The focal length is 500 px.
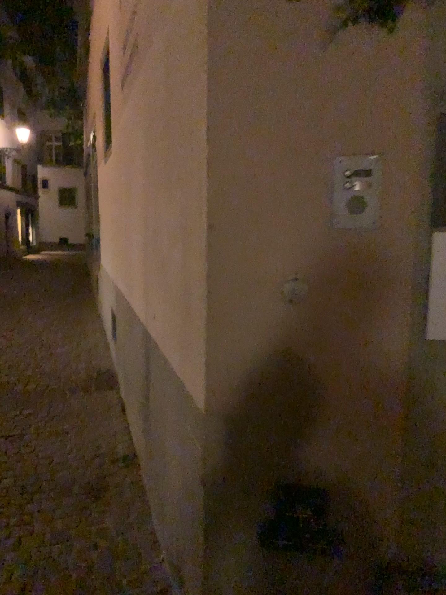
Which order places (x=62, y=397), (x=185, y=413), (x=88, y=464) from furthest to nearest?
(x=62, y=397), (x=88, y=464), (x=185, y=413)

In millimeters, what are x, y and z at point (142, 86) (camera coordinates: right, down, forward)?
(-401, -1023, 2486)

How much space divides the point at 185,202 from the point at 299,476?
873 millimetres

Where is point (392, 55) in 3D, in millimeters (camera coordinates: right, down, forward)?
(416, -574, 1215)

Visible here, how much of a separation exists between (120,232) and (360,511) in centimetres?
272

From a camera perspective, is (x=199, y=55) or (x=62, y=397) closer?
(x=199, y=55)

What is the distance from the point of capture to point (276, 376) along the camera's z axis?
1.37m

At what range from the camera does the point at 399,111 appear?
4.03 ft

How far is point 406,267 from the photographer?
1.27 m

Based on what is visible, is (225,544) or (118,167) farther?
(118,167)

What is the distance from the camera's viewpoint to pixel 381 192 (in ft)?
4.14

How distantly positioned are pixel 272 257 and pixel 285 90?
1.41ft

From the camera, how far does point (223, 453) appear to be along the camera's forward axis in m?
1.42

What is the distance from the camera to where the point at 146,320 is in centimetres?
258

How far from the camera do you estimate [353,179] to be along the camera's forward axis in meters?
1.27

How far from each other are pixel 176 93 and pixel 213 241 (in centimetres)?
62

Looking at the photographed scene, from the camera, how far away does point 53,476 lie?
9.36 ft

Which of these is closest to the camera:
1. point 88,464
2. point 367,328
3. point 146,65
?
point 367,328

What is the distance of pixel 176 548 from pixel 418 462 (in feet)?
3.49

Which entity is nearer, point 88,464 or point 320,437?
point 320,437

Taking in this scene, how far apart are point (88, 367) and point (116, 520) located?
2.59 meters

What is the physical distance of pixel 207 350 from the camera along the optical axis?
1.39 meters

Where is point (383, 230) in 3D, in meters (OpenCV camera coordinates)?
(0.41, -0.16, 1.27)
